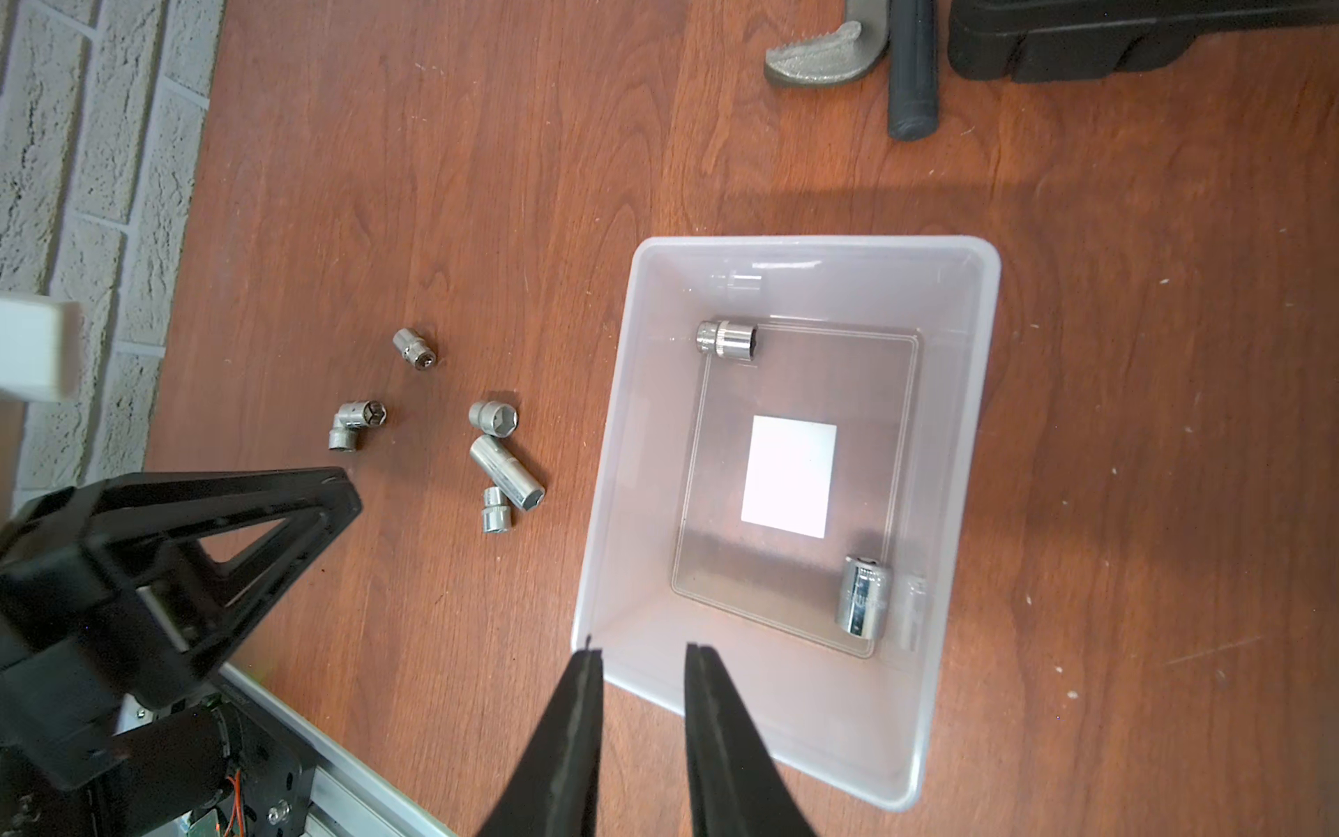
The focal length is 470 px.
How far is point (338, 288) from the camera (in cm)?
36.8
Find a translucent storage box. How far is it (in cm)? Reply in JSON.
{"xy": [778, 463], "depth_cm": 20.9}
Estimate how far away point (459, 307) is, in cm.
30.8
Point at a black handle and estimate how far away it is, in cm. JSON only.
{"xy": [913, 68], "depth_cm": 19.3}
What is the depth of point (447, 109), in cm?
33.4
